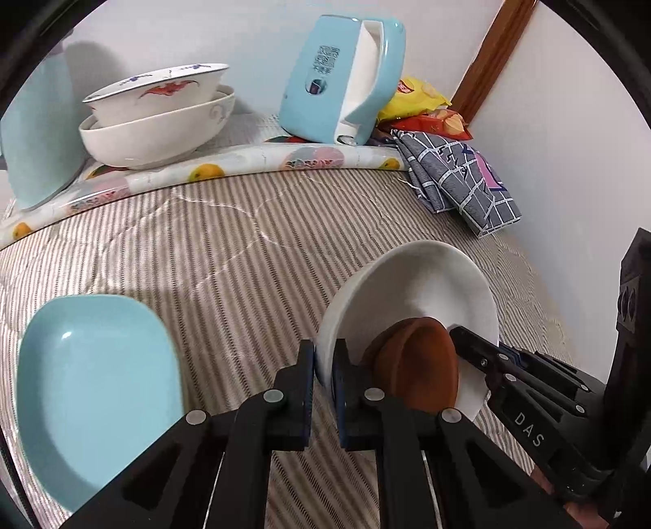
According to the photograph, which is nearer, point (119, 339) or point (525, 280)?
point (119, 339)

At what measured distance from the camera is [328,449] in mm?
140

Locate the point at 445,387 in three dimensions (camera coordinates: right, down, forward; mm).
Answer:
(75, 63, 128)

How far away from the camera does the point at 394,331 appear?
4.88 inches

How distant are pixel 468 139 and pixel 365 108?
232 mm

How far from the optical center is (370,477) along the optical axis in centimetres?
13.3

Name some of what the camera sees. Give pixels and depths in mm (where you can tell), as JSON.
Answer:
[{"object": "small brown dish", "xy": [414, 366], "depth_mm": 132}, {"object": "light blue plate", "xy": [94, 386]}, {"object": "light blue kettle", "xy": [346, 77], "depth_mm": 227}]

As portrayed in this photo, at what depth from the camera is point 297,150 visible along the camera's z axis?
0.252m

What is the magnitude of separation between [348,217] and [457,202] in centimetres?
15.8

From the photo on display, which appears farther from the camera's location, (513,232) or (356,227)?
(513,232)

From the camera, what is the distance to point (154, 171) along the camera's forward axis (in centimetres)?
18.9

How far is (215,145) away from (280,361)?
276 mm

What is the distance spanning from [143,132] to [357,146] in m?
0.254

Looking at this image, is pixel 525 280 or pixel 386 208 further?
pixel 525 280

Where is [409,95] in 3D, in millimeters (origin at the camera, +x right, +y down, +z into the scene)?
(160, -342, 339)

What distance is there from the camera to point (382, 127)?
37.6cm

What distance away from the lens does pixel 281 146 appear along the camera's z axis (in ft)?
0.815

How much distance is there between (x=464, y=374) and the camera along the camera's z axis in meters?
0.143
